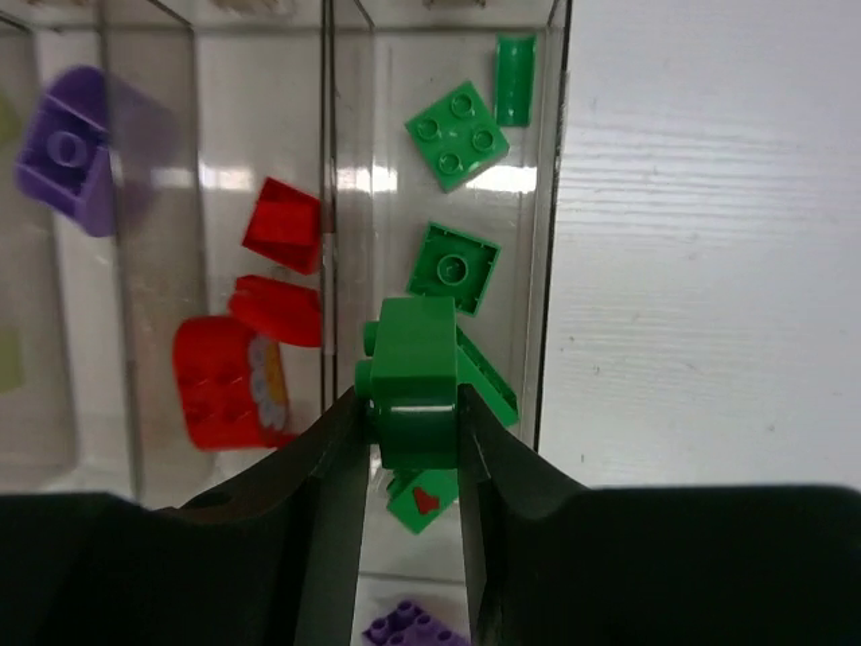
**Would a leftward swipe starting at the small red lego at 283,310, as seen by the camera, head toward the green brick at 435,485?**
No

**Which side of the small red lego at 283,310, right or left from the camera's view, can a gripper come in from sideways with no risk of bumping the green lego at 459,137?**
Left

